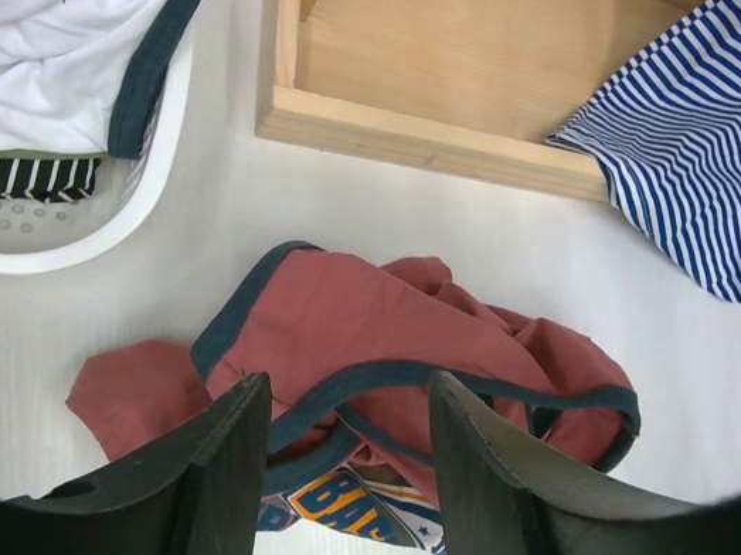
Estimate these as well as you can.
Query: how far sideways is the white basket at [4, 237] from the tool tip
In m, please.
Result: 0.206 meters to the left
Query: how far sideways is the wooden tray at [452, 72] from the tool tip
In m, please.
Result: 0.084 meters to the right
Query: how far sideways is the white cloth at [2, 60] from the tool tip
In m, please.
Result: 0.163 meters to the left
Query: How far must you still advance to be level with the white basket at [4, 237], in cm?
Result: around 16.3 centimeters
